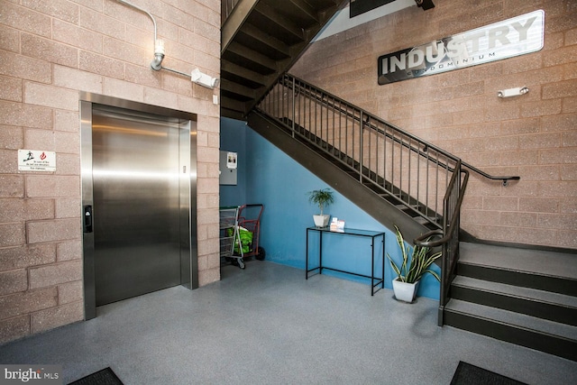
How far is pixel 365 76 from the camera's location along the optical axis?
4.89 metres

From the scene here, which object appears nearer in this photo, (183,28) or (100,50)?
(100,50)

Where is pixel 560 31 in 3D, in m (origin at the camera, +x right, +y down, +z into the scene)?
(3.14, -1.87, 3.33)

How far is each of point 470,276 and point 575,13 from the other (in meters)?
3.21

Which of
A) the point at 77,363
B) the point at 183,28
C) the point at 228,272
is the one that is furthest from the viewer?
the point at 228,272

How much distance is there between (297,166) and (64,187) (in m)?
3.02

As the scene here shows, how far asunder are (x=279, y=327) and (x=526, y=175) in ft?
11.4

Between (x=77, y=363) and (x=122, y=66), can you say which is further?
(x=122, y=66)

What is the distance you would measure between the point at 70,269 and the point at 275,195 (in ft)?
9.90

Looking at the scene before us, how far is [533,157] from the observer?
138 inches

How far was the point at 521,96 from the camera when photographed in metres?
3.56

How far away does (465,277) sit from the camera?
3.11 meters

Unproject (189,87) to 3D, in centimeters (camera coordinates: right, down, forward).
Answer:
(-123, -131, 360)

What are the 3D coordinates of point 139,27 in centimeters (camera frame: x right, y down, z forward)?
(-161, -178, 311)

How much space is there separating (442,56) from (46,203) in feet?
16.6

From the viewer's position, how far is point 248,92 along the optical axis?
5262 millimetres

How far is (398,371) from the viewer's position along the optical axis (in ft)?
6.89

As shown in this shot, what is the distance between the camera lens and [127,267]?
341 centimetres

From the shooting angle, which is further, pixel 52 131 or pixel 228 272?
pixel 228 272

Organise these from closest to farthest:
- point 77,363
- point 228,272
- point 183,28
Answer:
point 77,363, point 183,28, point 228,272

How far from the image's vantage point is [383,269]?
3814 mm

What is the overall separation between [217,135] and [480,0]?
155 inches

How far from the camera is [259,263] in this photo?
16.3 ft
